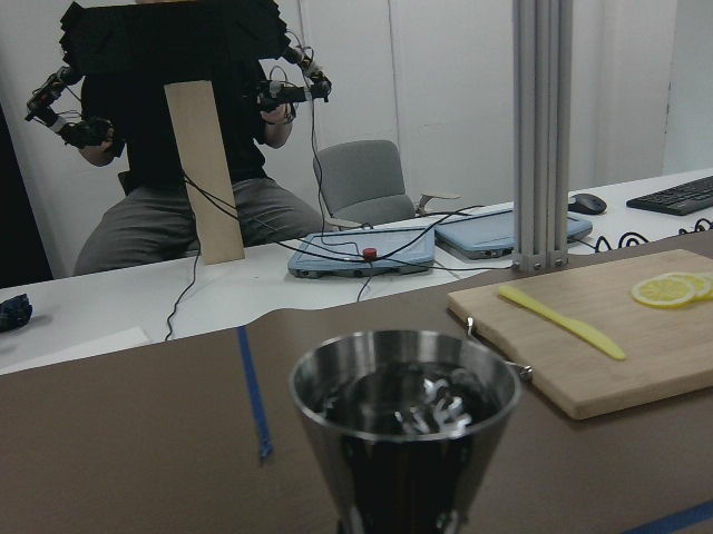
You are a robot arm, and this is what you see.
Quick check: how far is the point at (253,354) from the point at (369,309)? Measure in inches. Around 5.9 in, point to point.
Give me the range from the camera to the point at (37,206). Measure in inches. 86.4 in, roughly.
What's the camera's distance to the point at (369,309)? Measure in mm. About 620 mm from the camera.
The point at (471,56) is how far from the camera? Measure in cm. I'd estimate 258.5 cm.
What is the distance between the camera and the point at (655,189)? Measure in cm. 142.5 cm from the camera.
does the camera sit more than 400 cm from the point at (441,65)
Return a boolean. False
